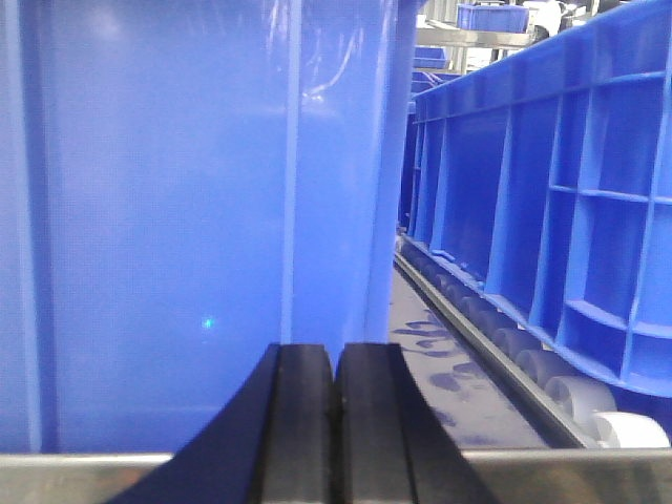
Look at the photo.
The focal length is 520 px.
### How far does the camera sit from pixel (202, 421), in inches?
8.0 inches

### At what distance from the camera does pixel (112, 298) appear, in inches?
7.3 inches

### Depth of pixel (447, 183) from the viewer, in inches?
18.5 inches

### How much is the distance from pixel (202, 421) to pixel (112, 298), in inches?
2.4 inches

